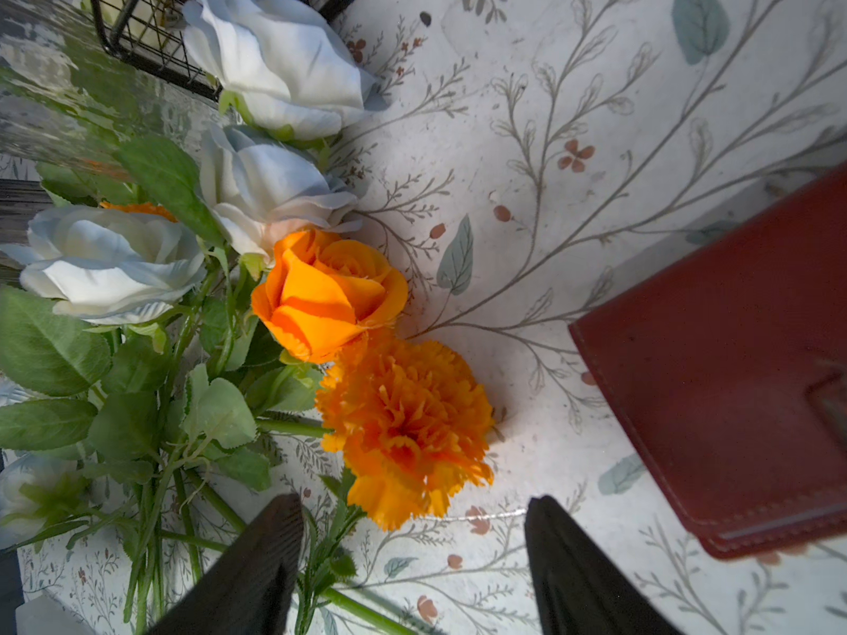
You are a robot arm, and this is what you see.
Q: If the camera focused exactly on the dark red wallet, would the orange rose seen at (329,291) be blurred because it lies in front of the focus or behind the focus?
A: Behind the focus.
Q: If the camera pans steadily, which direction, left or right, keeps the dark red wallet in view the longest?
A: Right.
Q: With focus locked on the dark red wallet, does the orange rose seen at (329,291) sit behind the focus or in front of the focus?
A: Behind the focus.
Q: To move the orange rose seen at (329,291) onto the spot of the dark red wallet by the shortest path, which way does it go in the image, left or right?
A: Right.
